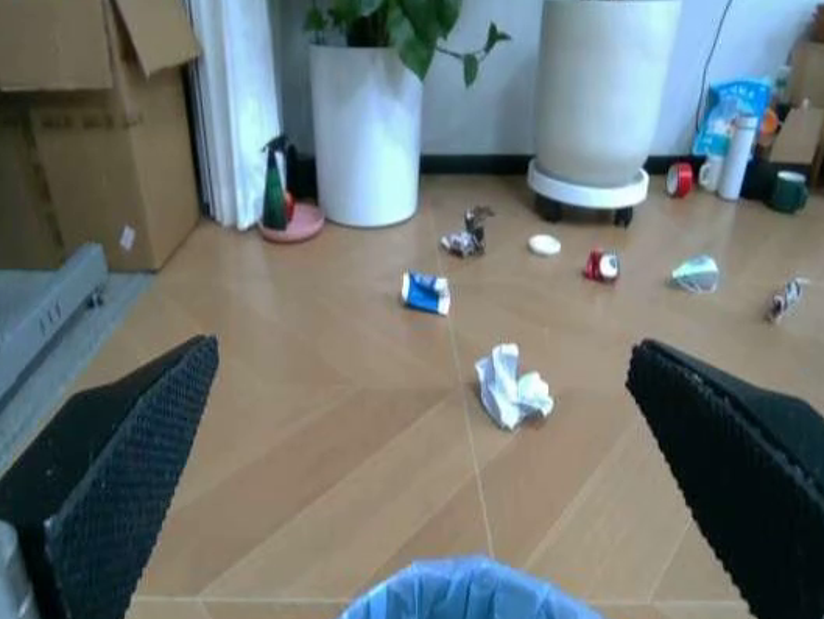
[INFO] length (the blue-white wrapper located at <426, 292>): 11.6 centimetres.
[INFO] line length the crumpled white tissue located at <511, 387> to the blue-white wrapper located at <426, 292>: 35.8 centimetres.
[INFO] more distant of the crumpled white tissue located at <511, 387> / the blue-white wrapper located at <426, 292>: The blue-white wrapper.
